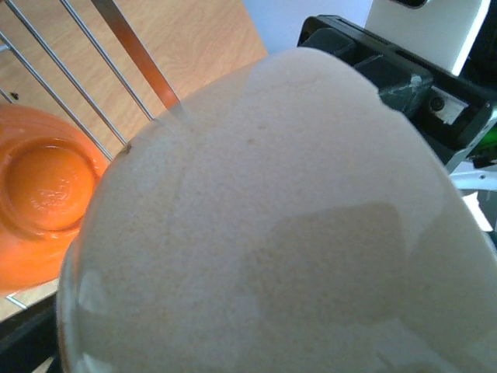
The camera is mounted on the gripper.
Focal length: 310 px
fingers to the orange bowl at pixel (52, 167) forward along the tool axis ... 0.076 m.
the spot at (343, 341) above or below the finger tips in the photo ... Below.
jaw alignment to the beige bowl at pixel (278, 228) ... 0.004 m right, then 0.050 m up.
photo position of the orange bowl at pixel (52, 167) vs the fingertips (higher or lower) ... Higher.
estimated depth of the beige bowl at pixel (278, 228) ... 0.040 m.
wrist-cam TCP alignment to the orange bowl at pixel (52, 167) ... 0.106 m left, then 0.010 m up.
